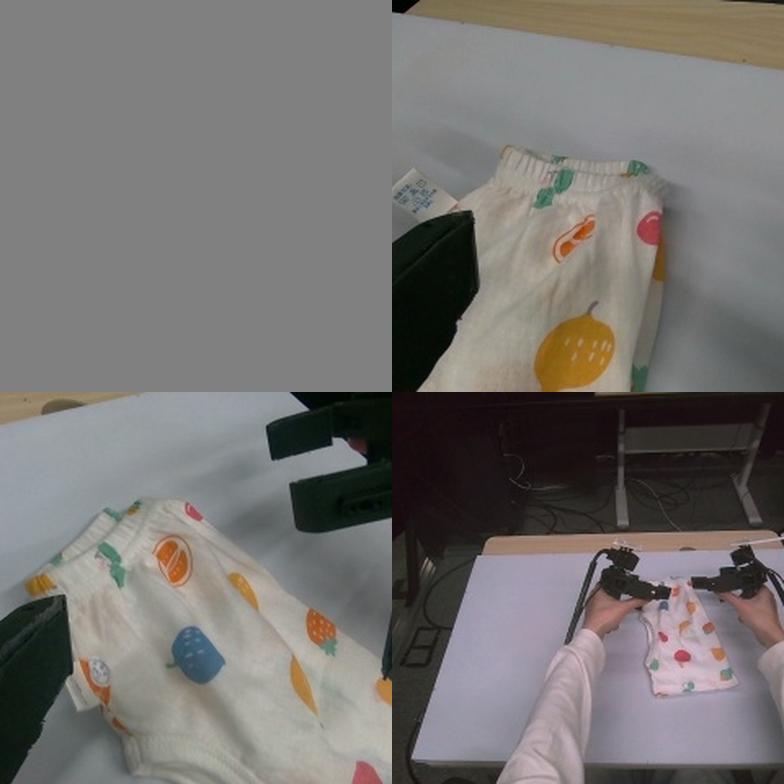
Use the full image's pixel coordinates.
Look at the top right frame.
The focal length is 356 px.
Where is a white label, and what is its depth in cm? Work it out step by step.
Position in the image: (418, 195)
Opposite edges: (410, 214), (434, 183)
Span in pixels = √((434 - 410)² + (214 - 183)²) = 39 px
Real span ≈ 2.0 cm
Depth = focal length · real span / span in pixels = 356 · 2.0 / 39 = 18.3 cm
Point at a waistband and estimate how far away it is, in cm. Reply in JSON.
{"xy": [578, 175], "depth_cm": 18.5}
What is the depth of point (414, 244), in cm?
6.8
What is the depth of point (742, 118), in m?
0.20
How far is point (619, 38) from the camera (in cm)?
31.2
